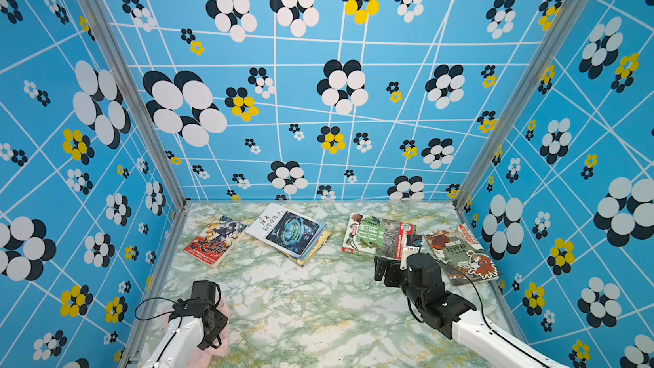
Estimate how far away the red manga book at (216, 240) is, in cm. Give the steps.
Real size ≈ 20.2 cm
Edges: (199, 260), (234, 219)
Size in pixels = √((234 - 199)² + (260 - 219)²) = 54 px
Focal length ≈ 290 px
Distance from the camera = focal length · real size / size in pixels = 290 · 20.2 / 54 = 108.5 cm
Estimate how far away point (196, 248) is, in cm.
106.0
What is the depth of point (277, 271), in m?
1.022
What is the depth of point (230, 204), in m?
1.228
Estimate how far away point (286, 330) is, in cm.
88.6
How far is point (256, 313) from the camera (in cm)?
92.4
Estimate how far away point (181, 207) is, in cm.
124.5
